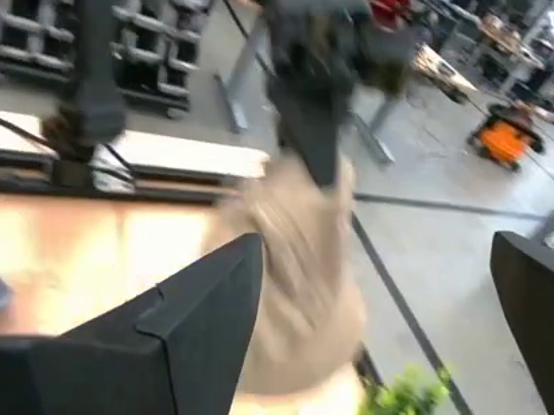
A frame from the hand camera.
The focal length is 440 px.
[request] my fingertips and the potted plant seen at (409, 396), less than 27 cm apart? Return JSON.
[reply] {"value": false}
